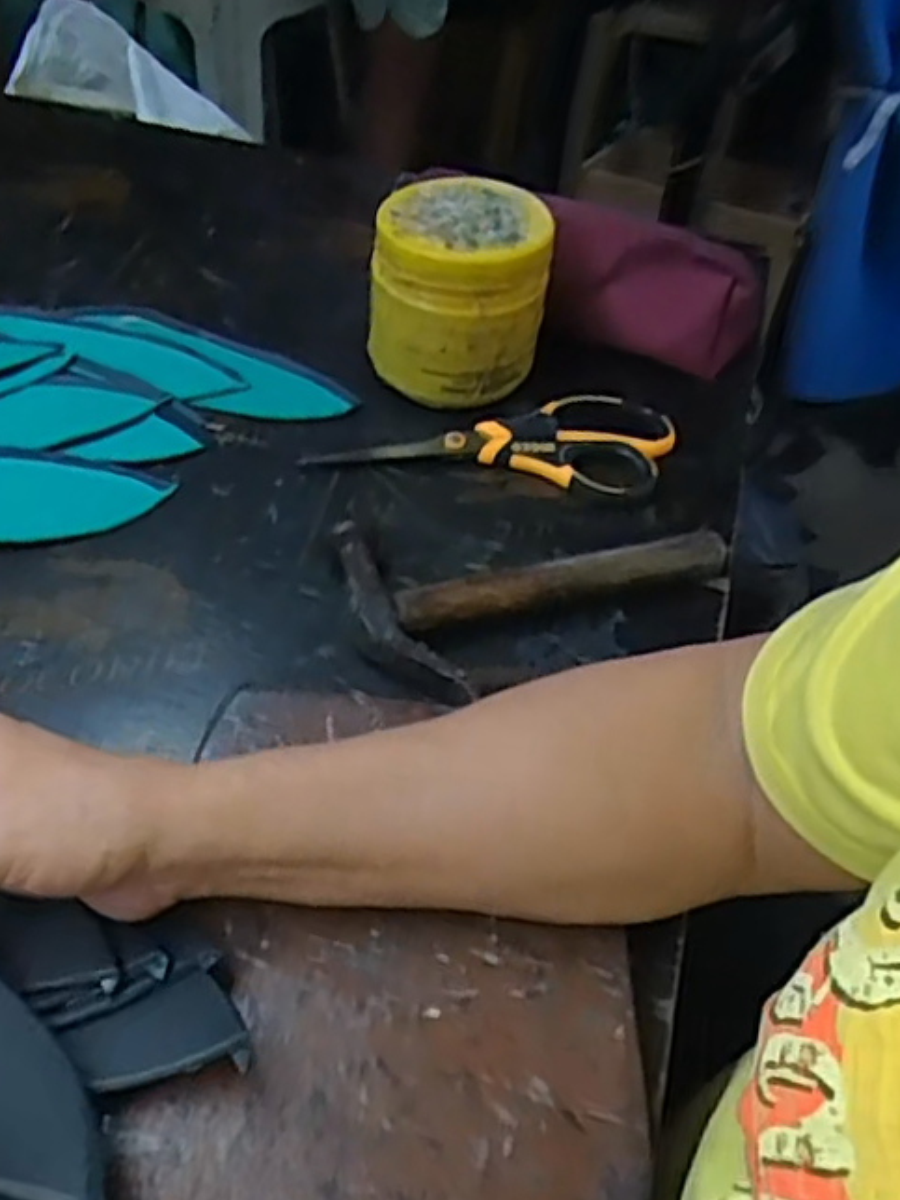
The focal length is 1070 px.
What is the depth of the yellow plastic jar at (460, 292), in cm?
59.6
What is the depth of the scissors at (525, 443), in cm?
59.0
